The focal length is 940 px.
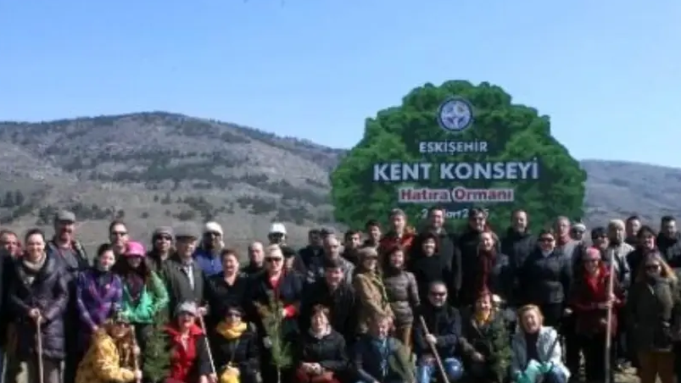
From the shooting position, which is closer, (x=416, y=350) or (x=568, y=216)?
(x=416, y=350)

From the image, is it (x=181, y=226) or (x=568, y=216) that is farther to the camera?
(x=568, y=216)

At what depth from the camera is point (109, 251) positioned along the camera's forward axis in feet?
28.1

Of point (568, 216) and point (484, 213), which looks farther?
point (568, 216)

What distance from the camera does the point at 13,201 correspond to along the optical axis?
72.5 m

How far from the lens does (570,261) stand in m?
9.59

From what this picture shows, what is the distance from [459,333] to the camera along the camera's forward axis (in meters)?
9.28

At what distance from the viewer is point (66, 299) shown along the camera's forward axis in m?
8.46

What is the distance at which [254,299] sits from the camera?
903 centimetres

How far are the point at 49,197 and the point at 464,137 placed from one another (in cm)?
6717

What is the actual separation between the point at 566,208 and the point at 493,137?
137 cm

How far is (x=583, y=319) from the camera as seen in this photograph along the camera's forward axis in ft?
30.6

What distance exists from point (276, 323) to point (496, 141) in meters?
5.27

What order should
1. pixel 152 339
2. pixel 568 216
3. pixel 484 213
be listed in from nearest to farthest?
pixel 152 339 → pixel 484 213 → pixel 568 216

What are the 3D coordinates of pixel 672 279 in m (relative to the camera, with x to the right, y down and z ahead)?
(3.13, 0.83, 8.82)

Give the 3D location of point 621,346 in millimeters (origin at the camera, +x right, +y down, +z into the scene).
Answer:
(2921, 1619, 9723)

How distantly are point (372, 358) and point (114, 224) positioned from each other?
9.40 feet

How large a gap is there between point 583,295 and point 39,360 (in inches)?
204

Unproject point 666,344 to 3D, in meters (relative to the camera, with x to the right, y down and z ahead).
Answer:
(3.05, 1.43, 8.75)

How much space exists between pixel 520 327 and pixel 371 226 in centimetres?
208

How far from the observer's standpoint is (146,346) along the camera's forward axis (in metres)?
8.39

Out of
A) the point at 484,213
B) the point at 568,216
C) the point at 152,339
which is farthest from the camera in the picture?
the point at 568,216

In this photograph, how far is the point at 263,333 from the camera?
9.02 meters
